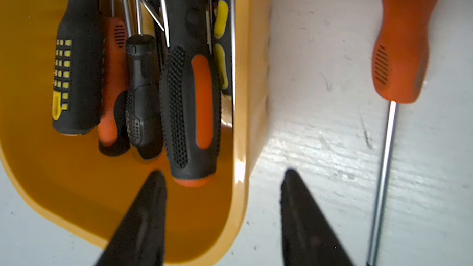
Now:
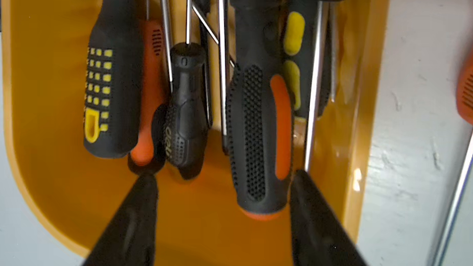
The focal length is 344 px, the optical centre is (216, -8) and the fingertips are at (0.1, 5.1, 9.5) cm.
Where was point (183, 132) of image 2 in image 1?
[138, 114]
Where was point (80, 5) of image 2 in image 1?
[55, 6]
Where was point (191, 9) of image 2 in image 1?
[140, 4]
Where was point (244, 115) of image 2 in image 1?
[168, 90]
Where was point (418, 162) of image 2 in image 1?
[352, 141]
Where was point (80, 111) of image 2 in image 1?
[50, 95]
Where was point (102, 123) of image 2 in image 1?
[63, 103]
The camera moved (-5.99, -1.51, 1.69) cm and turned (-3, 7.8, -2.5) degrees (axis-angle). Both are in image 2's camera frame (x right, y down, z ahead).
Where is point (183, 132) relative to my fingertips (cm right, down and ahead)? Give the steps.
Same point in image 1: (138, 114)
Lens distortion: small
Corrected for the turn = (138, 114) rotated by (3, -7.8, 2.5) degrees = (84, 94)
Shift in x = 84 - 183 = -99 px
Pixels from centre = 84 - 216 = -132 px
Depth = (focal length · move right - pixels from centre · move ahead) / shift = (344 · (-5.99) - (-132) · 1.69) / (-99) = (-2060.56 - (-223.08)) / (-99) = -1837.48 / (-99) = 18.6 cm
Right of the camera ≈ -1.8 cm
Down from the camera ≈ 7.1 cm
Offset = (right, down, depth) - fingertips = (-1.8, 7.1, 18.6) - (0.1, 5.1, 9.5) = (-1.9, 2.0, 9.1) cm
Would closing now pinch that exact spot? no
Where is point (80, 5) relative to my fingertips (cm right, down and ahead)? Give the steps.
Same point in image 1: (55, 6)
Lens distortion: small
Corrected for the turn = (55, 6) rotated by (3, -7.8, 2.5) degrees = (-6, -20)
Shift in x = -6 - 80 = -86 px
Pixels from centre = -6 - 216 = -222 px
Depth = (focal length · move right - pixels from centre · move ahead) / shift = (344 · (-5.99) - (-222) · 1.69) / (-86) = (-2060.56 - (-375.18)) / (-86) = -1685.38 / (-86) = 19.6 cm
Right of the camera = (x - centre x) · depth / focal length = (80 - 216) · 19.6 / 344 = -7.7 cm
Down from the camera = (y - centre y) · depth / focal length = (5 - (-8)) · 19.6 / 344 = 0.7 cm
Offset = (right, down, depth) - fingertips = (-7.7, 0.7, 19.6) - (0.1, 5.1, 9.5) = (-7.8, -4.4, 10.1) cm
Would closing now pinch that exact spot? no
